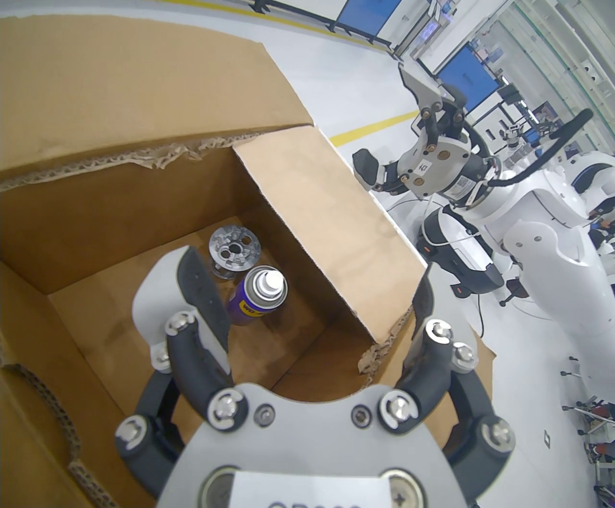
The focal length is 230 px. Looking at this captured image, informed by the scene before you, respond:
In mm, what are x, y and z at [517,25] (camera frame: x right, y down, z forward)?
(4905, -5530, 4657)

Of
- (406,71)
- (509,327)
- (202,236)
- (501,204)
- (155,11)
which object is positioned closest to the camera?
(406,71)

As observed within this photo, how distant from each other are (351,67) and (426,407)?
3.843m

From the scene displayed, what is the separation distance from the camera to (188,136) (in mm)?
176

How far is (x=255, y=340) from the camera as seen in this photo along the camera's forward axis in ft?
0.951

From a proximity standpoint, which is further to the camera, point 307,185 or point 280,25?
point 280,25

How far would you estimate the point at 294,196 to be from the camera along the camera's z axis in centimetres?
22.3

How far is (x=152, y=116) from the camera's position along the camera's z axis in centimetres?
16.2

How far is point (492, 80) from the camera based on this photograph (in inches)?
217.12

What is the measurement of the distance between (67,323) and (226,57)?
1.005 ft

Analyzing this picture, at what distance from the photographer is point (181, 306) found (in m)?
0.078

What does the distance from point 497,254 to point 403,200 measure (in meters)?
0.842

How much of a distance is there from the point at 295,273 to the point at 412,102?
183.09 inches

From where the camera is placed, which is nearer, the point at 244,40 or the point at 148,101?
the point at 148,101

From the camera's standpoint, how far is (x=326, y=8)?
2833mm

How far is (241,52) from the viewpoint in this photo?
24.3cm

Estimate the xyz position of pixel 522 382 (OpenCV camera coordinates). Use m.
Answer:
(1.863, 1.148, 1.901)

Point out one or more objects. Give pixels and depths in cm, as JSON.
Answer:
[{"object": "blue spray can", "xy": [260, 296], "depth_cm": 21.1}, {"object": "round metal spool", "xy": [234, 245], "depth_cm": 26.8}]
